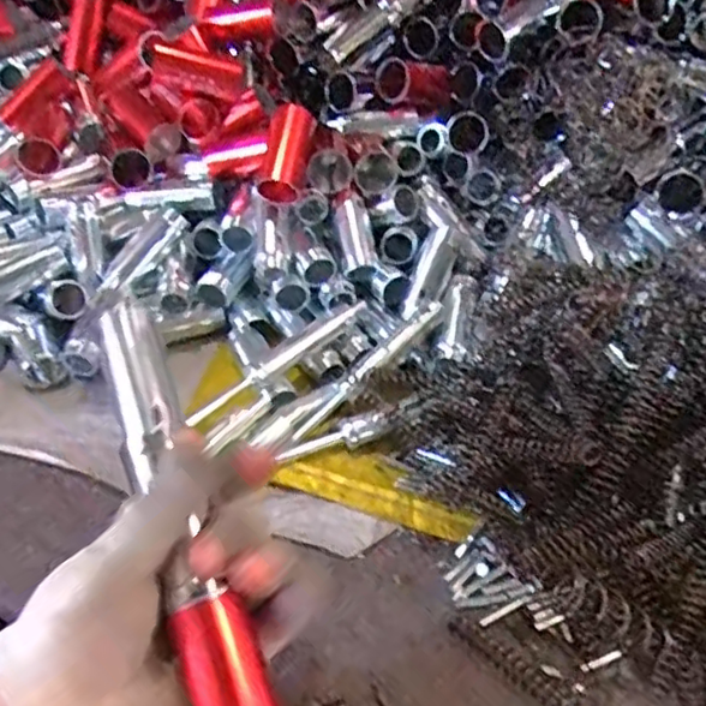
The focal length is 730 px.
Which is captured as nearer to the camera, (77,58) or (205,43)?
(205,43)

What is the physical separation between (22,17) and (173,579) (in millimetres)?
581

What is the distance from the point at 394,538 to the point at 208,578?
0.178 metres

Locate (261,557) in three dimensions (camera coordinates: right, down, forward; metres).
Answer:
(-0.033, 0.073, 0.259)

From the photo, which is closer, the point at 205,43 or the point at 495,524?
the point at 495,524

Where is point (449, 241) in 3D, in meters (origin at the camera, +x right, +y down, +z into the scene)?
(0.067, -0.077, 0.503)

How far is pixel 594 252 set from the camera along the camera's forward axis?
493 mm

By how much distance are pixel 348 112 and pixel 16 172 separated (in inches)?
10.01

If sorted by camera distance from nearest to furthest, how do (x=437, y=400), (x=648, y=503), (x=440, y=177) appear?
(x=648, y=503)
(x=437, y=400)
(x=440, y=177)

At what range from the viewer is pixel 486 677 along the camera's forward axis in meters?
0.364

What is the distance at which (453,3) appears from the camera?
581 mm

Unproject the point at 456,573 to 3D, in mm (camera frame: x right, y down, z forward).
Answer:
(58, 123, 404)

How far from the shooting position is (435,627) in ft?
1.250

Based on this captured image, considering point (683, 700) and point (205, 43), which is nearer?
point (683, 700)

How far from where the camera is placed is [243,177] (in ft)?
1.735

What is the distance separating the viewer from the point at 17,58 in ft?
2.023

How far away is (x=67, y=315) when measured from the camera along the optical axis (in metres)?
0.492

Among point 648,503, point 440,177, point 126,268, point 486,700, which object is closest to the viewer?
point 486,700

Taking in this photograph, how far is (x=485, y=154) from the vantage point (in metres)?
0.548

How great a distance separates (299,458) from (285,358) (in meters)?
0.065

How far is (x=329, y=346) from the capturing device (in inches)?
19.66

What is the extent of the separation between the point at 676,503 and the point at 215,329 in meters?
0.324

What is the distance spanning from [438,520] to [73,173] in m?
0.368
